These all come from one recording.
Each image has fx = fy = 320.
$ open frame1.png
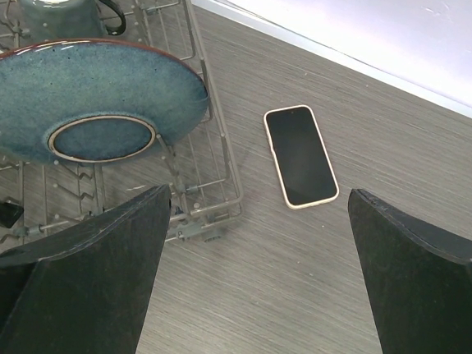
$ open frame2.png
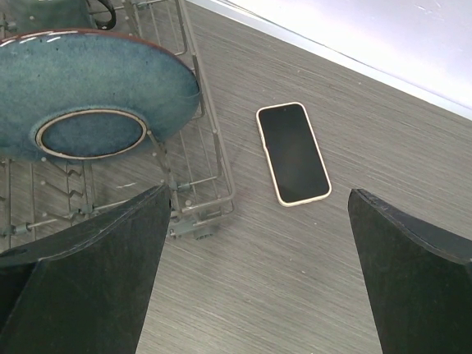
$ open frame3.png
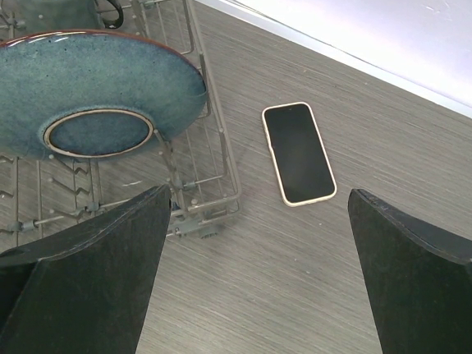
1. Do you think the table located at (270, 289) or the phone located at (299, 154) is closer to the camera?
table
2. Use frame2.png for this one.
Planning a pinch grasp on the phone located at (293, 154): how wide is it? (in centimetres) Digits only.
7.7
